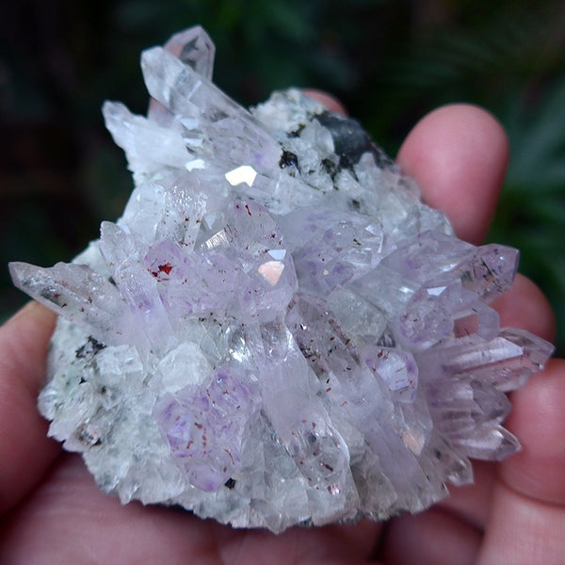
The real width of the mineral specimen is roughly 2.9 inches.
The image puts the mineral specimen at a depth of 5.1 inches.
